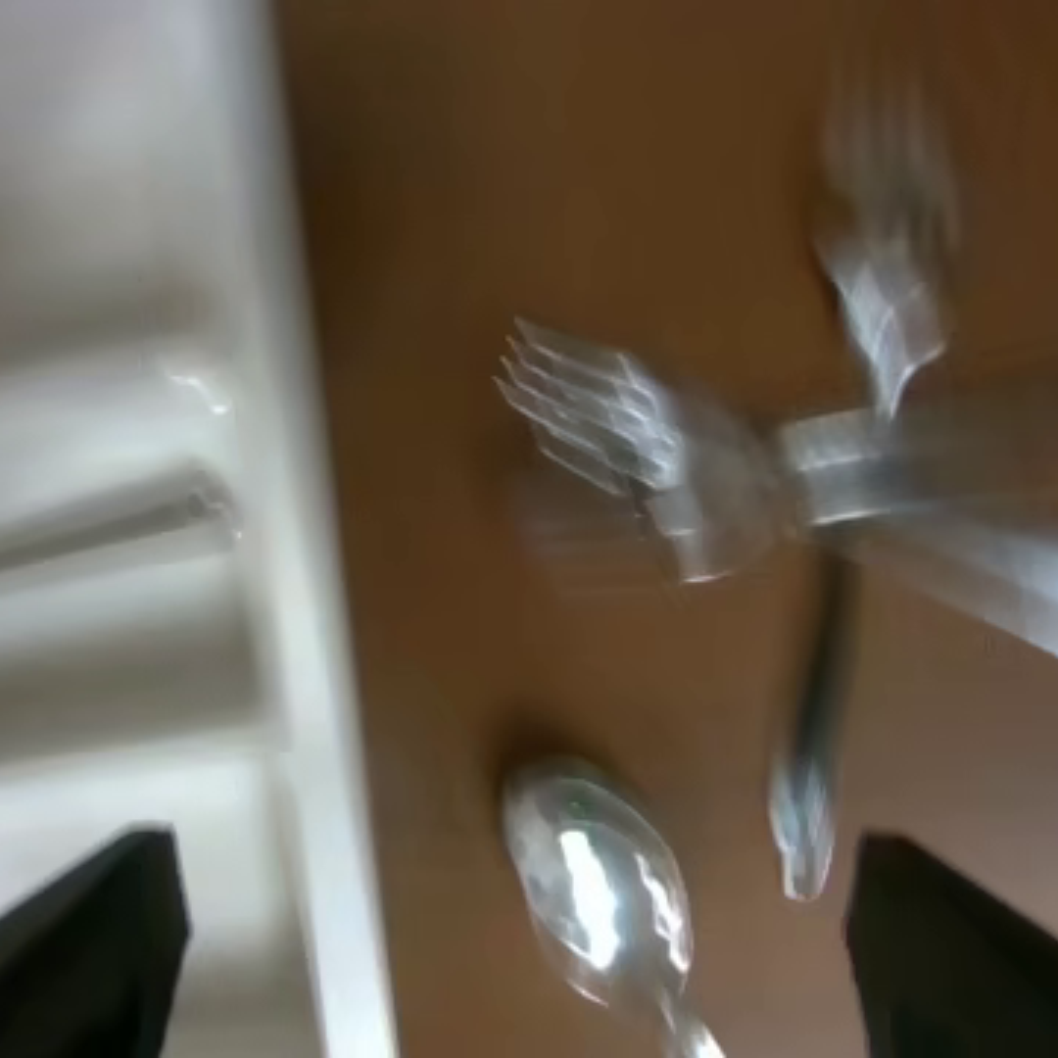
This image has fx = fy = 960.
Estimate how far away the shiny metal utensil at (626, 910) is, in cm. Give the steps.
Physical size ≈ 4.3 cm
Edges: (542, 940), (683, 891)
Size in pixels = √((683 − 542)² + (940 − 891)²) = 149 px
Depth = focal length × physical size / size in pixels = 960 × 4.3 / 149 = 27.7 cm
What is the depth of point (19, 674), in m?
0.29
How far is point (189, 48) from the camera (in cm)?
24.1
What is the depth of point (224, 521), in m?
0.29
